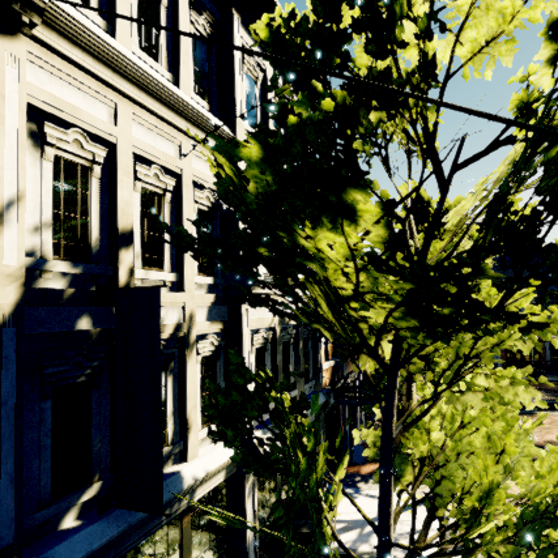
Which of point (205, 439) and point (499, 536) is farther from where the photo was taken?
point (205, 439)

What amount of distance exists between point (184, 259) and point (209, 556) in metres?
5.77

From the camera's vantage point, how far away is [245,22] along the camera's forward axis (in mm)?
10153

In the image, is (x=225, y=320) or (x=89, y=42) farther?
(x=225, y=320)

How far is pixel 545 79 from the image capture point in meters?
4.70

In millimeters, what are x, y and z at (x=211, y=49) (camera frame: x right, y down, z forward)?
(-1497, -5126, 9386)

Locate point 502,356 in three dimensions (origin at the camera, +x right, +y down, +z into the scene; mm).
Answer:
(20962, 7215, 38413)

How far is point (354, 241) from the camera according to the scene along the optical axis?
11.8 feet

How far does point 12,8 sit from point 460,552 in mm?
7652

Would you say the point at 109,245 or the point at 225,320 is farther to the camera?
the point at 225,320

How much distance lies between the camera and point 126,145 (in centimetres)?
656

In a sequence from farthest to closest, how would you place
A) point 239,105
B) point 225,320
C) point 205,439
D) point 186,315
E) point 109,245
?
point 239,105 > point 225,320 > point 205,439 > point 186,315 > point 109,245

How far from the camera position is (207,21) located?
29.9 feet

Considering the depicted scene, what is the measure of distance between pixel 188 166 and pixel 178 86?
1.51 m

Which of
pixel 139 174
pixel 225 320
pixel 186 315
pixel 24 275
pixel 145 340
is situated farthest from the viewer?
pixel 225 320

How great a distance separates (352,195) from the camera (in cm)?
314

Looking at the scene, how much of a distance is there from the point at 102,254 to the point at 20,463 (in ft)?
9.37

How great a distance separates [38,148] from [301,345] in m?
8.50

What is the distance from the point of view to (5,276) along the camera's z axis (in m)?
4.72

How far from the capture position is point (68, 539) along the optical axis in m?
5.10

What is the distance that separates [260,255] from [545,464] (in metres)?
3.61

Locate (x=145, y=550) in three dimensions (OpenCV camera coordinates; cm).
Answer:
(-207, 425, 661)

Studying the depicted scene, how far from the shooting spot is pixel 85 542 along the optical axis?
5216 millimetres
